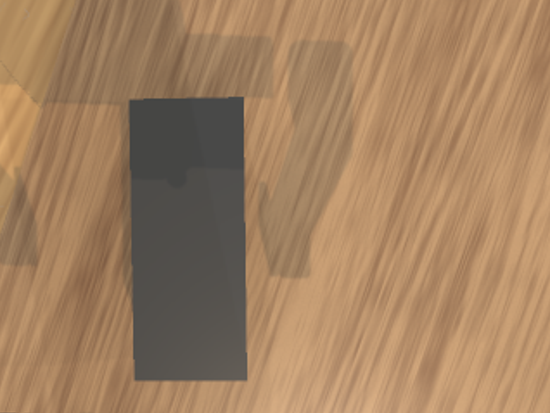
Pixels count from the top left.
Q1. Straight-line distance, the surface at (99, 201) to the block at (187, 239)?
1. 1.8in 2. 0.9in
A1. 1. 1.8in

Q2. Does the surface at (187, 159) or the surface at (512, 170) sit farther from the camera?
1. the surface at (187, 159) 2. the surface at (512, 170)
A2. 2. the surface at (512, 170)

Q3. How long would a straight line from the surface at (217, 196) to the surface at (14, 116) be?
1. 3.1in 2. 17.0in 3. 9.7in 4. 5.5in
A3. 1. 3.1in

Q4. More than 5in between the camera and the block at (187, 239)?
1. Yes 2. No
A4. 1. Yes

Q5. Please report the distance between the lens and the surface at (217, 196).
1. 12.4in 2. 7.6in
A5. 2. 7.6in

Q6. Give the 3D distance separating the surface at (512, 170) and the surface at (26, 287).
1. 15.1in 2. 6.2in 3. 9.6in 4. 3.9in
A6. 2. 6.2in

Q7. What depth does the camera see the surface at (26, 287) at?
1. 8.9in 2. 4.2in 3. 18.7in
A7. 1. 8.9in

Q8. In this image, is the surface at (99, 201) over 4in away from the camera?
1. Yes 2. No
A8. 1. Yes

